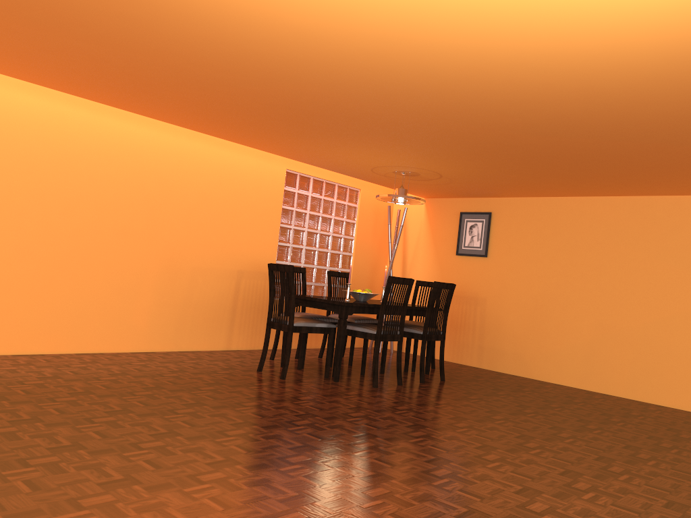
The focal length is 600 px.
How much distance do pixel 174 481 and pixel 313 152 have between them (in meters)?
3.15

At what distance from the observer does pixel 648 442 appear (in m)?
3.46

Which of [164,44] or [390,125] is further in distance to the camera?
[390,125]

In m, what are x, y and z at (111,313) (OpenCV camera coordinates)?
(-1.76, 0.41, 4.49)

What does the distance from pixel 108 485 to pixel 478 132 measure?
274 centimetres

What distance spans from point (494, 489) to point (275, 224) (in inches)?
146

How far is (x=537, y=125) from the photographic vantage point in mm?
3340

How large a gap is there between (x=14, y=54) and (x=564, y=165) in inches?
137

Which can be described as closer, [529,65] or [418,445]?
[529,65]

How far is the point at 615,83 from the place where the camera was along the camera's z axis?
258 cm

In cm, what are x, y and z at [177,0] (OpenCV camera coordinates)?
(-63, -96, 222)

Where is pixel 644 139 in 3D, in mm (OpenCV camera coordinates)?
(1695, -675, 3390)

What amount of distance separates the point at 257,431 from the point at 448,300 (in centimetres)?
248

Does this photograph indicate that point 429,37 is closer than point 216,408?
Yes

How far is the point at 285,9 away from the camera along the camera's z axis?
86.7 inches

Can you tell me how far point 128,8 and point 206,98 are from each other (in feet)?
3.83

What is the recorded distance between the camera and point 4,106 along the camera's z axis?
388 cm

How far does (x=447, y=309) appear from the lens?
4.89 meters

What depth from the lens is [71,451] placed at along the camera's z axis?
2238mm

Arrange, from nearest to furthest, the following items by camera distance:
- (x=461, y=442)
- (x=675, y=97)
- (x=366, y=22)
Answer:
1. (x=366, y=22)
2. (x=675, y=97)
3. (x=461, y=442)

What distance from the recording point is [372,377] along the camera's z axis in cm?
426

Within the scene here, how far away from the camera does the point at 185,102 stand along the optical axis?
365cm

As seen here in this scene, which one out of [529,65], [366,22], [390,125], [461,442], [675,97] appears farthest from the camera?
[390,125]
